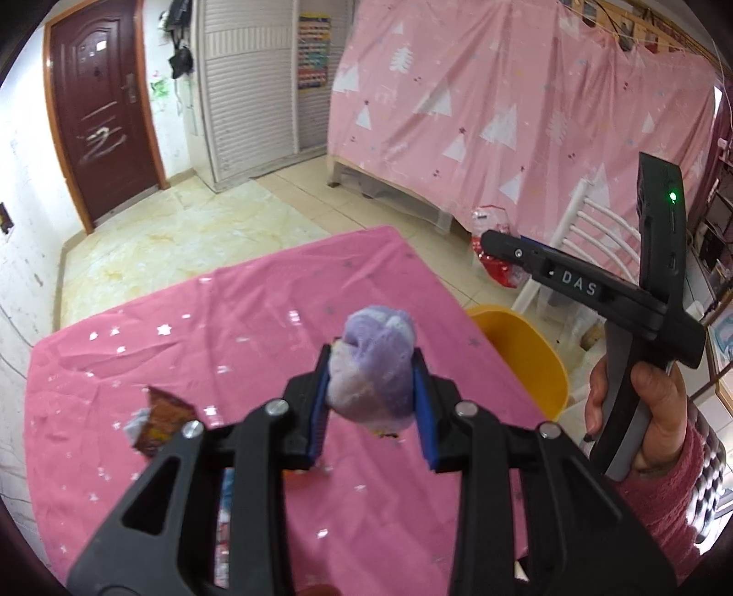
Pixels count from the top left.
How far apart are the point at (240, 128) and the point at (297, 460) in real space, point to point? The distance is about 220.2 centimeters.
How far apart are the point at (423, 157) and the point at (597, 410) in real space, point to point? The distance is about 146.0 centimeters.
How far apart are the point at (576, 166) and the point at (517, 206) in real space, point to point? The distance is about 37.6 centimeters.
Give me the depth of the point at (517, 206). Somewhere near 114.9 centimeters.
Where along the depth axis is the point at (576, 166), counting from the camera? About 94.9 centimeters.
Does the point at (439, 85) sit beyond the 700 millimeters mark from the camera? Yes
